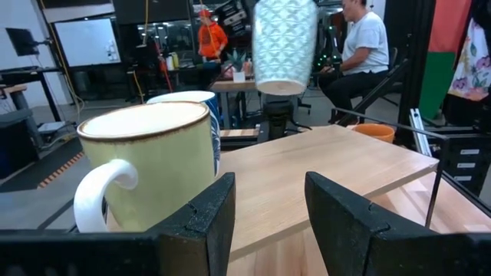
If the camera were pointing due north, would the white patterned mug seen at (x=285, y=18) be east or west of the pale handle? east
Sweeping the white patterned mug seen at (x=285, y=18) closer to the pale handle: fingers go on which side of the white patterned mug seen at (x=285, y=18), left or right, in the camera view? right
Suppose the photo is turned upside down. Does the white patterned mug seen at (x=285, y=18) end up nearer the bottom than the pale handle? yes
